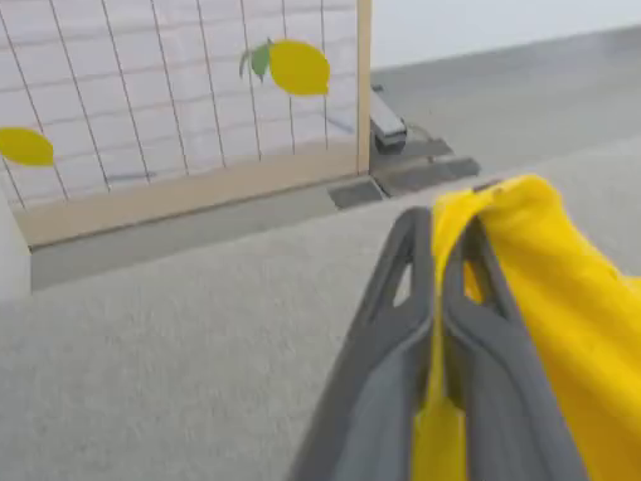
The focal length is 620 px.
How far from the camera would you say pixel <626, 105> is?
110.3 cm.
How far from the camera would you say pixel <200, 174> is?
87.1 cm.
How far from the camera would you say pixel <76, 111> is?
75.6 cm.
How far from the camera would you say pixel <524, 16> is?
109.0 cm.
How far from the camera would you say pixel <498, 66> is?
121.7 cm.
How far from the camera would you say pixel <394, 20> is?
101.1 cm.
